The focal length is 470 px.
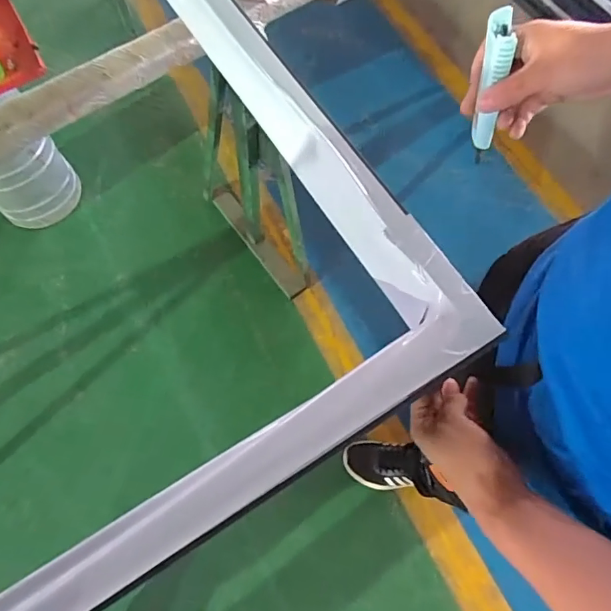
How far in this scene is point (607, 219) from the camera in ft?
1.26

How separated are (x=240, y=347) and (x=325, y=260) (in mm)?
395

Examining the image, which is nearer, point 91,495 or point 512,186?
point 91,495

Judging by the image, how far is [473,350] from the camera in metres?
0.43

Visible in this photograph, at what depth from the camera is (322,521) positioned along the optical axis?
1302mm

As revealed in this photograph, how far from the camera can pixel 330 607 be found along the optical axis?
48.64 inches

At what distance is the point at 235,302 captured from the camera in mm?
1466

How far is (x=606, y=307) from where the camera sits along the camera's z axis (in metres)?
0.34

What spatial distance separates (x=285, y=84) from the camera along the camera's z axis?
534 millimetres

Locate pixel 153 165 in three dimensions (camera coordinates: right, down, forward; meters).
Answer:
(-0.538, -0.495, 1.615)

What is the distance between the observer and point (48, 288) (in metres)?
1.43

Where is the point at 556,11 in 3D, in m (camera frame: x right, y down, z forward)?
(0.962, -1.129, 1.785)

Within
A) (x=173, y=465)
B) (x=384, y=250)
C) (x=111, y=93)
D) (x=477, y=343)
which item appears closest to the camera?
(x=477, y=343)

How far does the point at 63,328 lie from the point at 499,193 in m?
1.56

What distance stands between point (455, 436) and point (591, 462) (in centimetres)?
10.8

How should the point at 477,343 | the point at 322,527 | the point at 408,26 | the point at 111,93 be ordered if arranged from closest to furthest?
the point at 477,343
the point at 111,93
the point at 322,527
the point at 408,26

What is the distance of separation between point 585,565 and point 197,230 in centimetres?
140.6

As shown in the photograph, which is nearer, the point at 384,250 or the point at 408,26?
the point at 384,250

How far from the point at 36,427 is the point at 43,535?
292 mm

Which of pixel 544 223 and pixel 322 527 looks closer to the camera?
pixel 322 527

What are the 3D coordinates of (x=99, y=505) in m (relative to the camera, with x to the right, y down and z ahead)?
(-0.590, 0.569, 1.346)

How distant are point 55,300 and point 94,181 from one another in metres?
0.47

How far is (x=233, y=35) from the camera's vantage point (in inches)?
21.76
